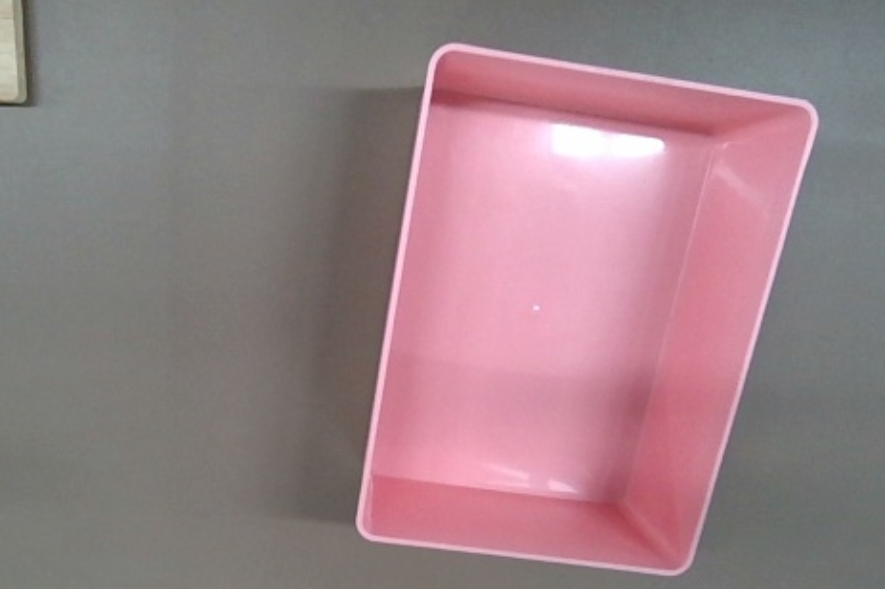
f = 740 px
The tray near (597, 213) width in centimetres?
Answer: about 25.0 cm
